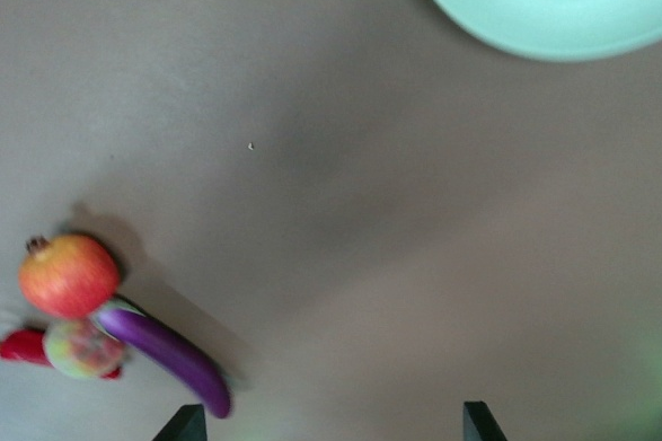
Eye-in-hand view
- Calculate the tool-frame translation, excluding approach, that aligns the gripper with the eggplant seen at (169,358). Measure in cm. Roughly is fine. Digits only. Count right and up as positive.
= [-20, -10]
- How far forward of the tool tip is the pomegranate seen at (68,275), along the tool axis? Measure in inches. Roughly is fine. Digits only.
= 9
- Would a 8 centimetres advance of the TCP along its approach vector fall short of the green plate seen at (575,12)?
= Yep
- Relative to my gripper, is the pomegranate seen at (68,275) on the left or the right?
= left
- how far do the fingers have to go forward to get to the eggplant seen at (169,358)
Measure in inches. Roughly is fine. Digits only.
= 12
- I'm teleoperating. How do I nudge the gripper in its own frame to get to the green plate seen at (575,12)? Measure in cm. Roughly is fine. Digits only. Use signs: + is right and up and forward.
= [13, 19, 11]
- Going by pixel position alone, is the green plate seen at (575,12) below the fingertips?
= Nope
